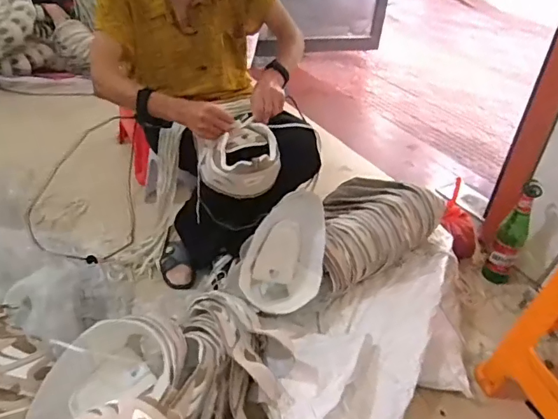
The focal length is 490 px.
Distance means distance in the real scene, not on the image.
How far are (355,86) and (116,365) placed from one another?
2125mm

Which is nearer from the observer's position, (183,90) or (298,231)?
(298,231)

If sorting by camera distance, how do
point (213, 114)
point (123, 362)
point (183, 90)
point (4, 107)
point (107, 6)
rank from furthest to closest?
point (4, 107), point (183, 90), point (107, 6), point (213, 114), point (123, 362)

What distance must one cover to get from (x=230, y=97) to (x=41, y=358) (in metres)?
0.762

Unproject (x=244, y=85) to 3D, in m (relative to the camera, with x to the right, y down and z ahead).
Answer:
(-0.092, -0.332, 1.300)

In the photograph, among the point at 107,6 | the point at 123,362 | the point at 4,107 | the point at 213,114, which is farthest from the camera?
the point at 4,107

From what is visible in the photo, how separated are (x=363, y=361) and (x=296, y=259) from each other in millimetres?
254

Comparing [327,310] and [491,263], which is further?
[491,263]

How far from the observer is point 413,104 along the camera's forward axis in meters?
2.551

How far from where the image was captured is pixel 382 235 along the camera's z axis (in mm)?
1123

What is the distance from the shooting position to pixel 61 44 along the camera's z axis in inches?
93.50

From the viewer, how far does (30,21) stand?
2.236 metres

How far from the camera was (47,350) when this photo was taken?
2.879 ft

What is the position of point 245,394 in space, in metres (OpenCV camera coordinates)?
(-0.062, 0.339, 0.893)

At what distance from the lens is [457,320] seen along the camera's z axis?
1.171 metres

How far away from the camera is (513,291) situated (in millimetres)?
1269

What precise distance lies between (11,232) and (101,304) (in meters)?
0.272

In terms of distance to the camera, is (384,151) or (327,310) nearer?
(327,310)

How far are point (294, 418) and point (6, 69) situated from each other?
6.994 ft

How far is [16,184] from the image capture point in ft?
4.112

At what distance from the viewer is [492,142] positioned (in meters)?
2.318

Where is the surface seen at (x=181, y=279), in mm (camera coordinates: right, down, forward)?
(-249, 179, 1239)

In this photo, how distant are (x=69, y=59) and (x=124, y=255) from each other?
1.555 metres
